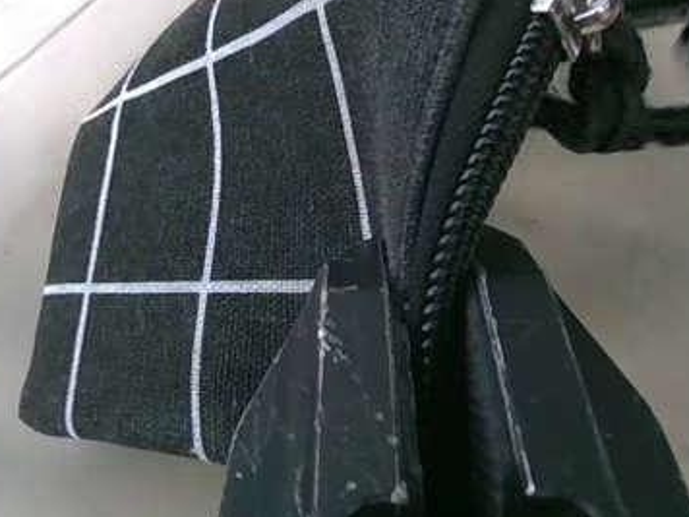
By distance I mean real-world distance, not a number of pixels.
- est. distance pixel (x=62, y=308) to pixel (x=219, y=53): 0.065 m
- the grid pouch at (x=250, y=239) z distance from camera: 0.122 m
- range pixel (x=28, y=368) to pixel (x=74, y=405): 0.029 m
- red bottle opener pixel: No red bottle opener in this image
